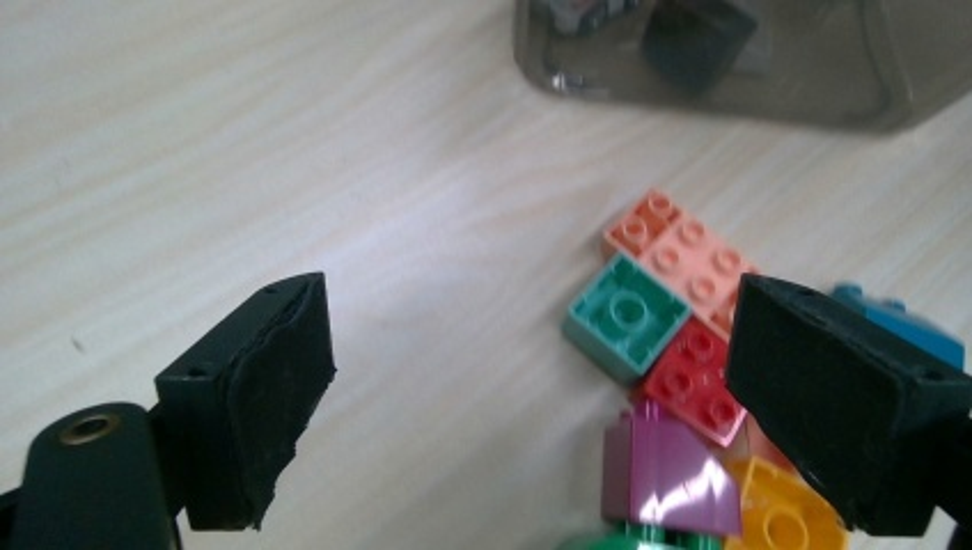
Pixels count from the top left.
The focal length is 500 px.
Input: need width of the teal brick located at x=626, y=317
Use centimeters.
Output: about 3.3 cm
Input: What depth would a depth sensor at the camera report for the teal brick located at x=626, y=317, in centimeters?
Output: about 17.9 cm
